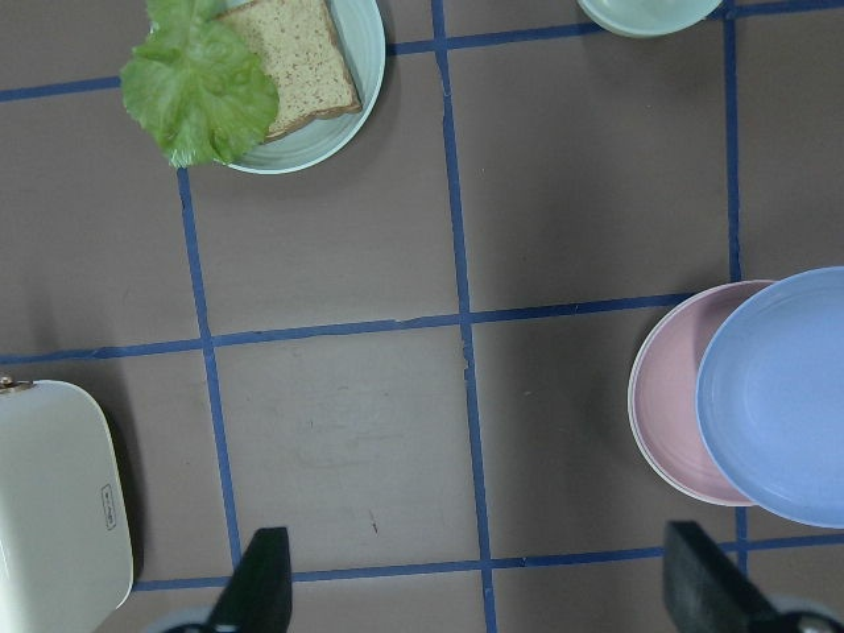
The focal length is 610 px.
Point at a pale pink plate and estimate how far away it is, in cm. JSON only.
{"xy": [663, 376], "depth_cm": 54.9}
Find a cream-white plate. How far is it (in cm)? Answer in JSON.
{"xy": [323, 137], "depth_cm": 53.4}
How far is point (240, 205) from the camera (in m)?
0.556
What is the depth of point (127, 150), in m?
0.553
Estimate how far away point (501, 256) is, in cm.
55.1
